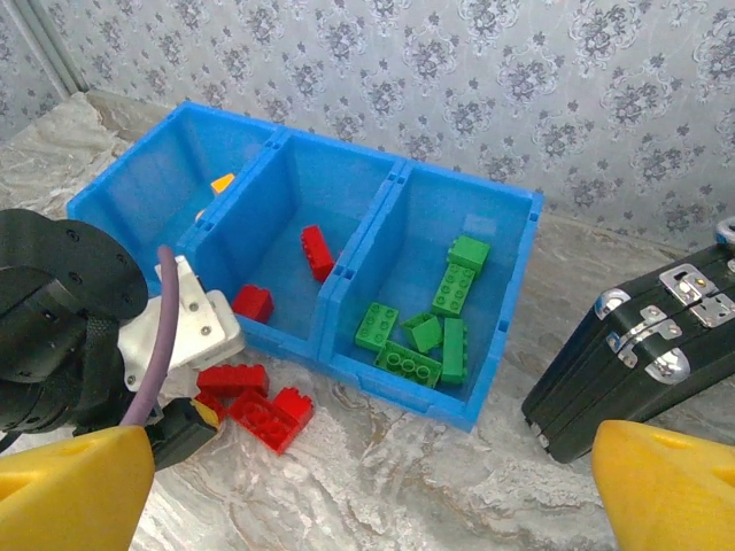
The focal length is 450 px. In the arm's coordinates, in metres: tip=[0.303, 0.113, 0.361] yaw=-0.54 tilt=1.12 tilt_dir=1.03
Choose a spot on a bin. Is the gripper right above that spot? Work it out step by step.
Bin: at (459, 212)
Going straight down, the gripper lands: below the image
Offset right in the image ~ 0.102 m
Offset up in the image ~ 0.343 m
Image right, in the arm's axes = (cos(yaw), sin(yaw)) = (cos(-0.54), sin(-0.54)) = (0.858, -0.514)
Image up, in the arm's axes = (-sin(yaw), cos(yaw)) = (0.514, 0.858)
Move = offset right * image right + offset up * image up = 0.102 * (0.858, -0.514) + 0.343 * (0.514, 0.858) = (0.264, 0.242) m
Goal = tip + move = (0.303, 0.113) + (0.264, 0.242) = (0.567, 0.355) m
Distance to move = sqrt(0.264**2 + 0.242**2) = 0.358 m
Lined up (within 0.02 m)? 0.358 >= 0.02, so no
